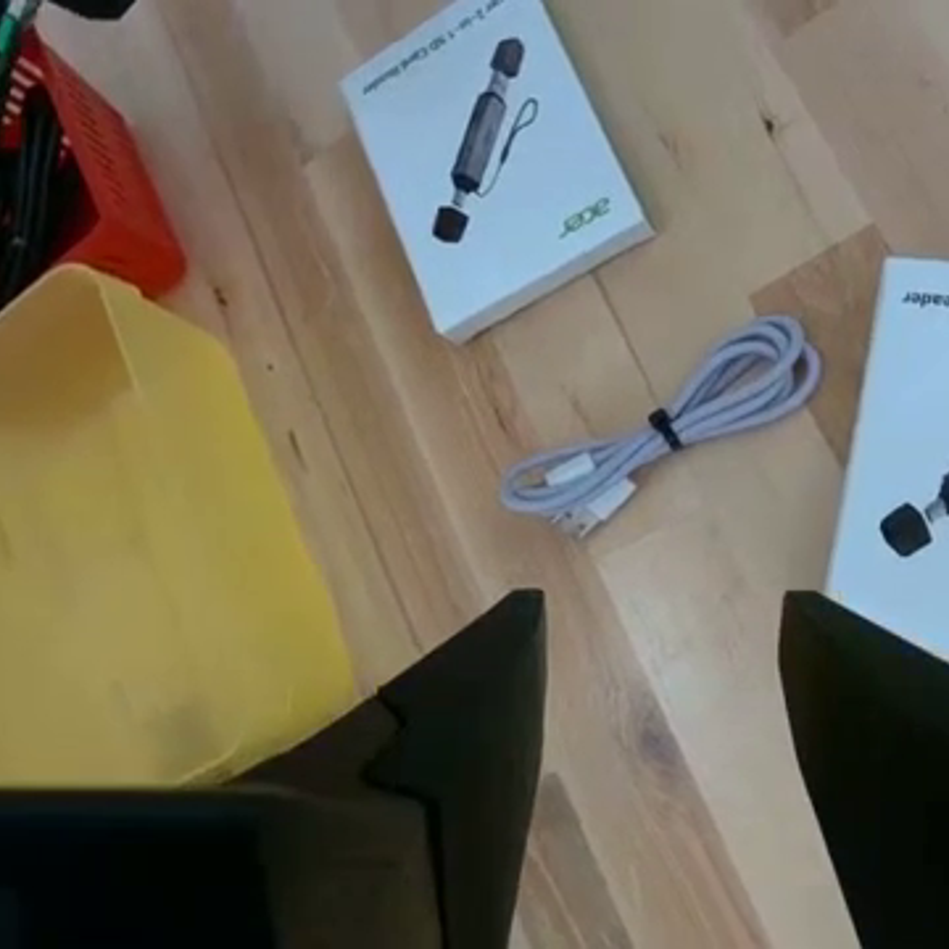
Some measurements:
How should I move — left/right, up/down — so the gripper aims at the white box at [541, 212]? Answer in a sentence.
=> The move is 2.8 centimetres left and 4.3 centimetres up.
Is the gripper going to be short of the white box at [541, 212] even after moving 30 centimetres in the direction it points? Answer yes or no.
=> no
